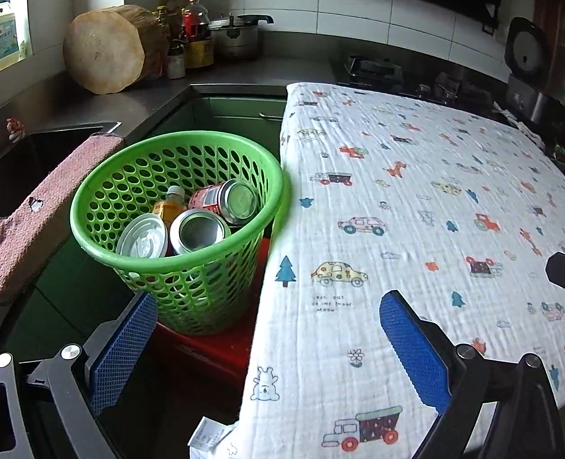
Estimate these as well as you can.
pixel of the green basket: (195, 284)
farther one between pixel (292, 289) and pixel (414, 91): pixel (414, 91)
